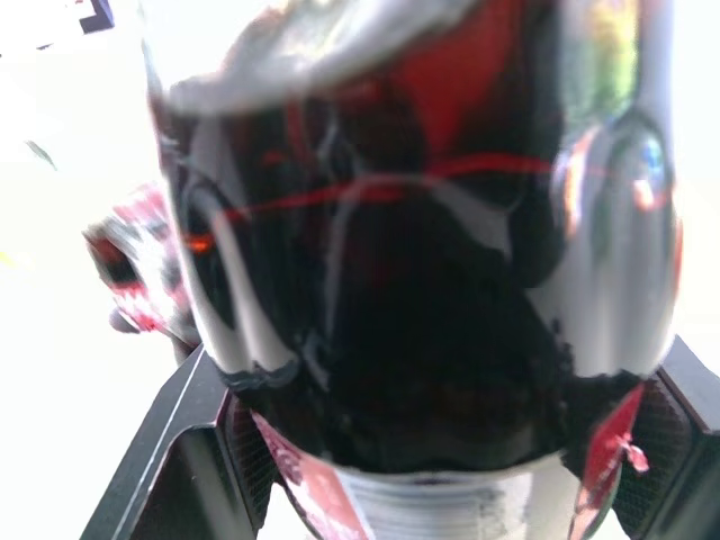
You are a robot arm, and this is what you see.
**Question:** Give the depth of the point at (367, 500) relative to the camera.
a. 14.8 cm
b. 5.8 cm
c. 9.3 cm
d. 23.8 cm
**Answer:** b

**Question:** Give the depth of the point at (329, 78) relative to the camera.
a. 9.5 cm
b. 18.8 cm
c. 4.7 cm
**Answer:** c

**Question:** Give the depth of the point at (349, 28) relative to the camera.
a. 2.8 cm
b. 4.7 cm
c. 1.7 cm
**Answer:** b

